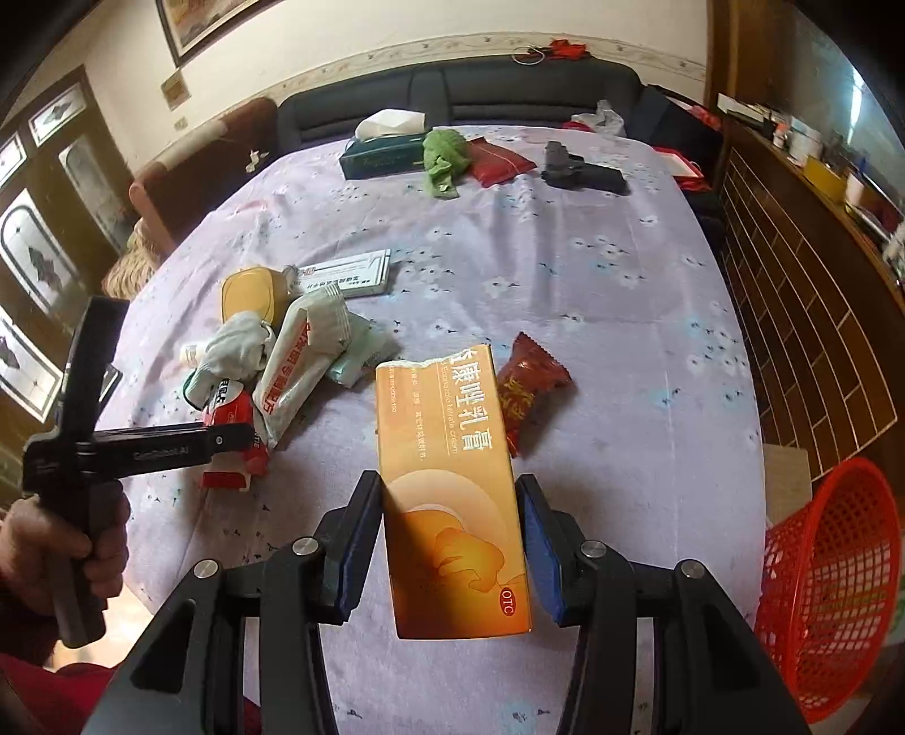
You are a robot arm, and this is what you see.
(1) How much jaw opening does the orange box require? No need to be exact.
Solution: Close to 4cm.
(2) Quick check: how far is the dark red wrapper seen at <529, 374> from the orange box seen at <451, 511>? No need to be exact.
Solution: Best guess: 13cm.
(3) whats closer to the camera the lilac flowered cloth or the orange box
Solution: That would be the orange box.
